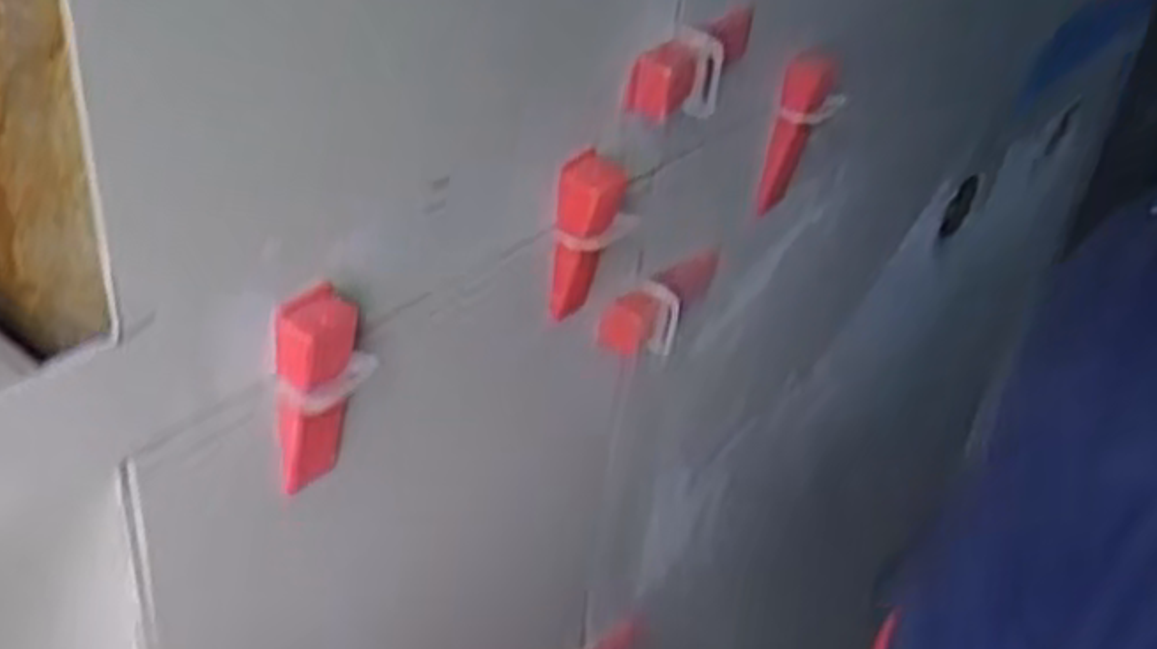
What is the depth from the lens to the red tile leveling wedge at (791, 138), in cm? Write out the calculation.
Edge pixels: (806, 52), (769, 211)
Real size across the line of sight ≈ 7.2 cm
Size in the image = √((806 - 769)² + (211 - 52)²) = 163 px
Focal length ≈ 1340 px
Depth = focal length × real size / size in the image = 1340 × 7.2 / 163 = 59.2 cm
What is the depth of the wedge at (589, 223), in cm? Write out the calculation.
Edge pixels: (591, 148), (562, 320)
Real size across the line of sight ≈ 6.4 cm
Size in the image = √((591 - 562)² + (320 - 148)²) = 174 px
Depth = focal length × real size / size in the image = 1340 × 6.4 / 174 = 49.3 cm
